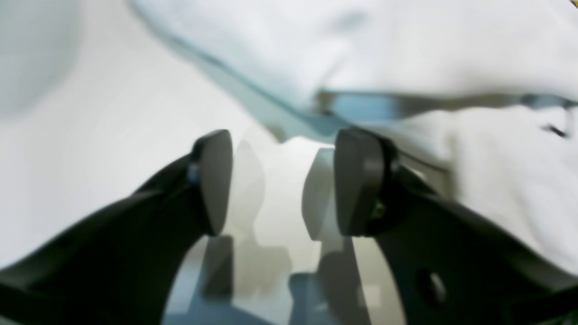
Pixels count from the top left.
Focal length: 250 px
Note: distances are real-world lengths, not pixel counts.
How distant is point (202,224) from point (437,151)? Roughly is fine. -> Roughly 0.13 m in a straight line.
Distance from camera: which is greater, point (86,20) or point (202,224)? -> Point (86,20) lies farther out.
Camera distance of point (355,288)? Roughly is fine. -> Maybe 0.13 m.
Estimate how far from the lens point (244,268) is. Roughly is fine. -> 0.13 m, roughly.
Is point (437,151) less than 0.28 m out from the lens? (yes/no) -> yes
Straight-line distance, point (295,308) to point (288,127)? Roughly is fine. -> Estimated: 0.10 m.
